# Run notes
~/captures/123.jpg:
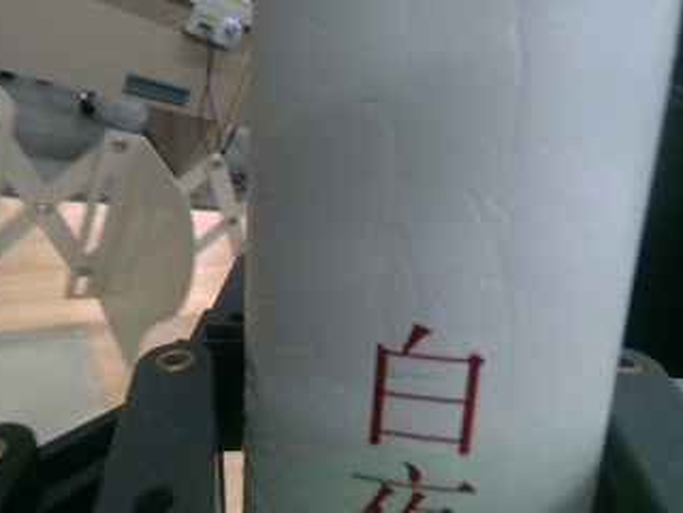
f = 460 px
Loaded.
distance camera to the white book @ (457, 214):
53 mm
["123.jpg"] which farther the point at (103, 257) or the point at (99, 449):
the point at (103, 257)
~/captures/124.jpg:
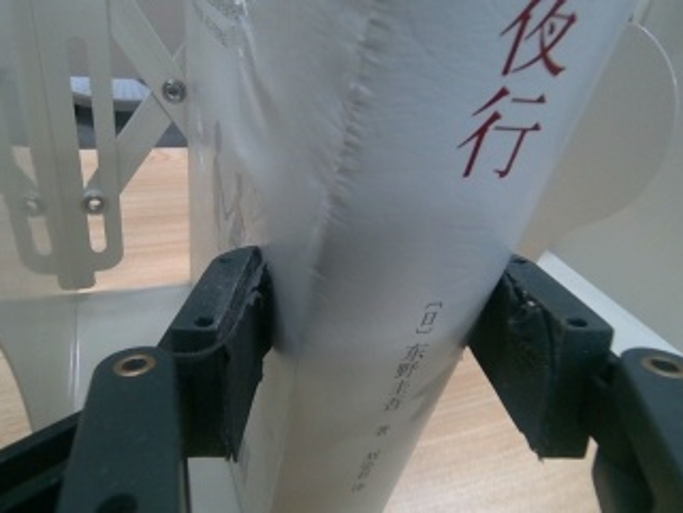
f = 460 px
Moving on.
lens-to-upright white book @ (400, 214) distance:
67 mm
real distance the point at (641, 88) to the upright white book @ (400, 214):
163 mm
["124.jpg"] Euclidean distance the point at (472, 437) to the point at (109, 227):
185 mm
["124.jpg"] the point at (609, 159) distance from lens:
196 mm
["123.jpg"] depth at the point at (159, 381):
69 mm
